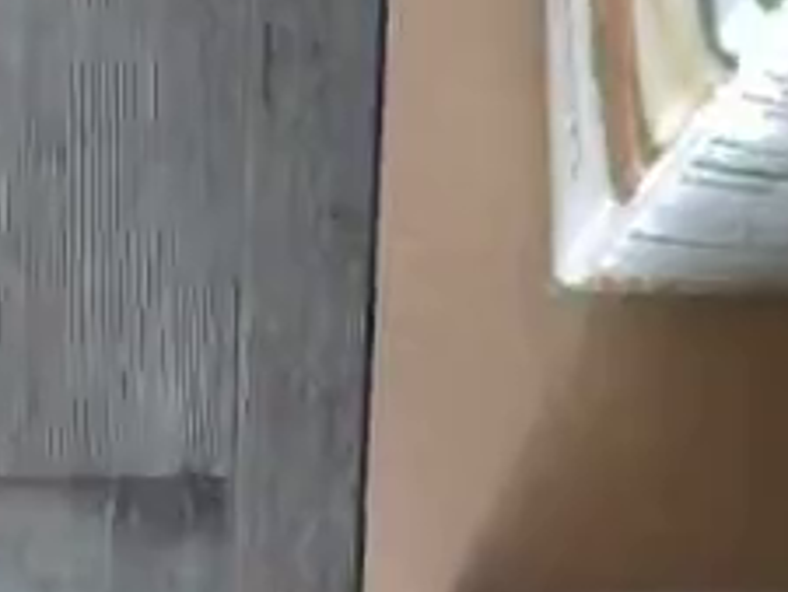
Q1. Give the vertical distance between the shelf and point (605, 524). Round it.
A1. 0 cm

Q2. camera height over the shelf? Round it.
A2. 35 cm

